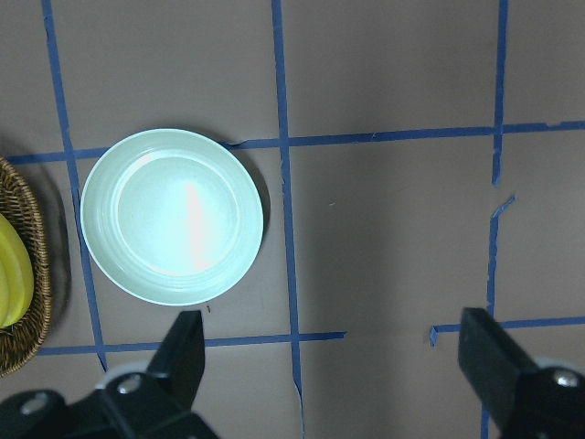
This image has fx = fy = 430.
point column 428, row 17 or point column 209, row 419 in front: point column 428, row 17
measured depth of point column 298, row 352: 52.6 centimetres
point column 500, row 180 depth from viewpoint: 48.7 centimetres
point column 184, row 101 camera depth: 46.3 centimetres
